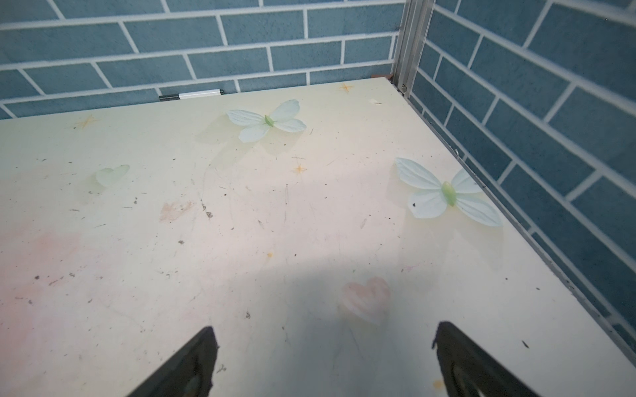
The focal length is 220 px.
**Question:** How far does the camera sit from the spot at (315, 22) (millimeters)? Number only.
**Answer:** 336

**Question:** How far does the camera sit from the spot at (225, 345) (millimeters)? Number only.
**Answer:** 150

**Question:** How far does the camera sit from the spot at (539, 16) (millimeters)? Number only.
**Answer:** 210

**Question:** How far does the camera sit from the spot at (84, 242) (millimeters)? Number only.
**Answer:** 198

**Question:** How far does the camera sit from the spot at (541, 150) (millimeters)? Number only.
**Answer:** 228

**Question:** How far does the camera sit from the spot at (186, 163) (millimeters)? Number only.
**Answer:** 259

